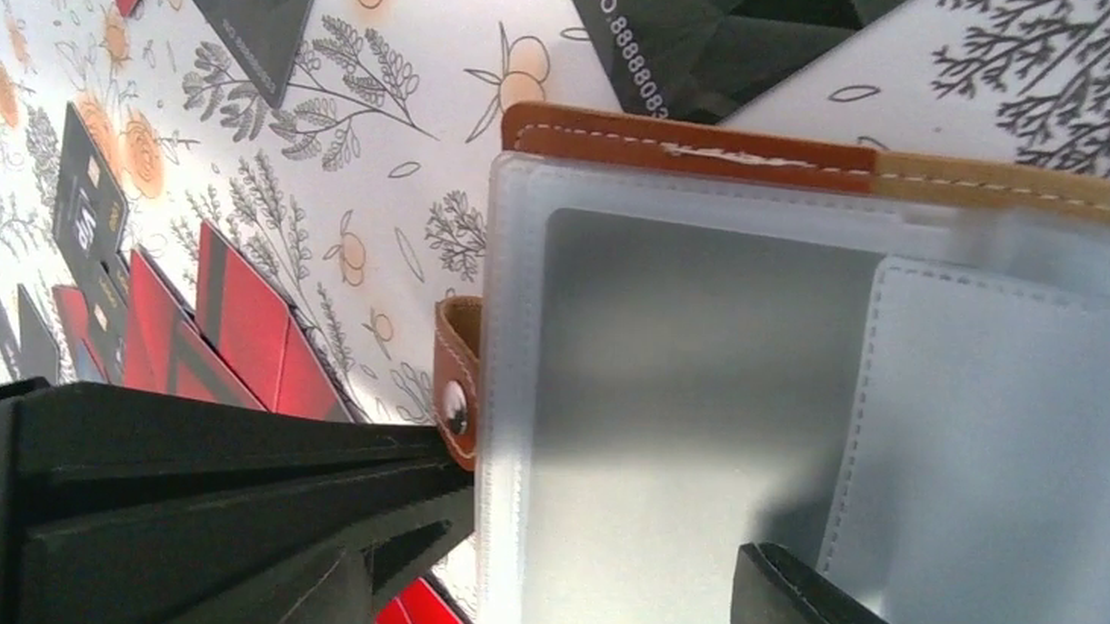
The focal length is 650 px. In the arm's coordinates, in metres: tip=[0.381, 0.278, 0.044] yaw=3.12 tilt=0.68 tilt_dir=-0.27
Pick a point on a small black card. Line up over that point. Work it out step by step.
Small black card: pixel (90, 213)
Where the gripper would land: (605, 542)
Gap right in the image ~ -0.270 m
Gap up in the image ~ 0.041 m
Image right, in the arm's axes = (cos(yaw), sin(yaw)) = (cos(3.12), sin(3.12)) = (-1.000, 0.022)
Image up, in the arm's axes = (-sin(yaw), cos(yaw)) = (-0.022, -1.000)
Move = gap right * image right + gap up * image up = -0.270 * (-1.000, 0.022) + 0.041 * (-0.022, -1.000) = (0.269, -0.047) m
Target = tip + move = (0.381, 0.278) + (0.269, -0.047) = (0.650, 0.231) m
Length of the move = sqrt(0.269**2 + (-0.047)**2) = 0.273 m
Lined up before the move (within 0.02 m)? 0.273 >= 0.02, so no
